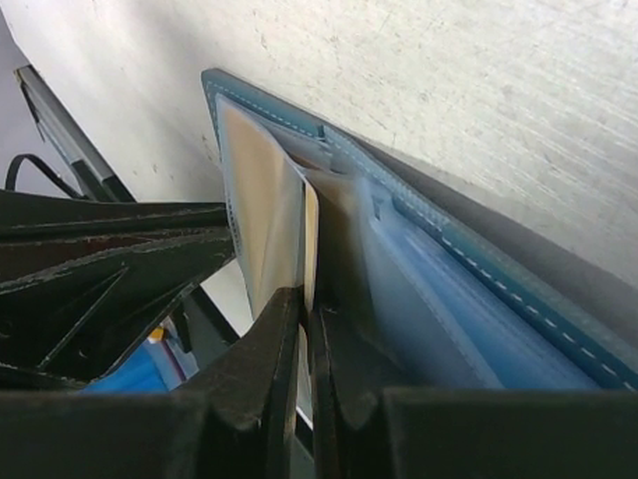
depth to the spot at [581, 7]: 62mm
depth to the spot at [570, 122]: 70mm
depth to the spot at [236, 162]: 155mm
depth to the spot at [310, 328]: 125mm
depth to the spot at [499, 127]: 80mm
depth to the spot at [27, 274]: 156mm
